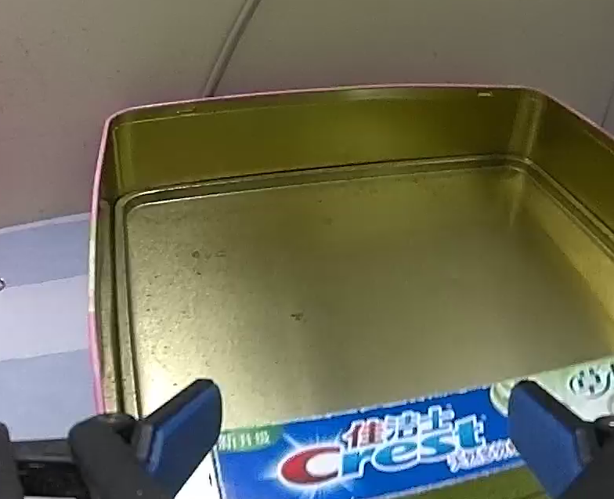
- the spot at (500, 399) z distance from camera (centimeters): 20.4
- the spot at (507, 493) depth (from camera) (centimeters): 19.5
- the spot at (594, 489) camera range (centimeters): 7.1
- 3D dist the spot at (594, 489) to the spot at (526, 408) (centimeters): 5.4
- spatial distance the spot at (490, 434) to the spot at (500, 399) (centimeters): 1.7
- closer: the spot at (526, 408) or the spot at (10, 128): spot at (526, 408)
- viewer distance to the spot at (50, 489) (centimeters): 9.0
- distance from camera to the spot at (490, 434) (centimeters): 19.3
